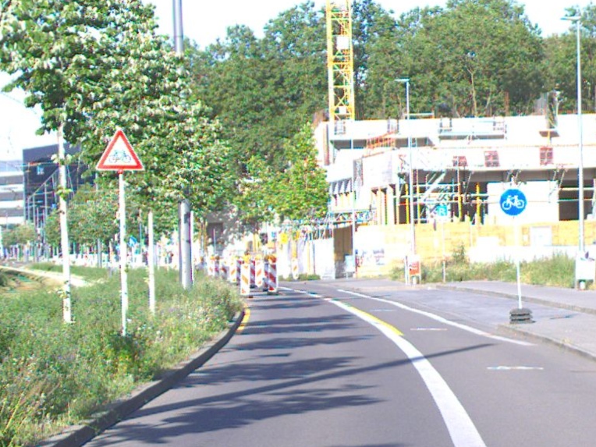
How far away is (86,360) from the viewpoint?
2562 cm

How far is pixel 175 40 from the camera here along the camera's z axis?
44.0 meters

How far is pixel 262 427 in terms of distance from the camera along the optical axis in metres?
23.7

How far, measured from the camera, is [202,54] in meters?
44.4

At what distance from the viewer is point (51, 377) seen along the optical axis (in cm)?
2364

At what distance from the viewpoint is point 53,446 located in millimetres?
20003

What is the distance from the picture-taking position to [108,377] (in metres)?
25.0
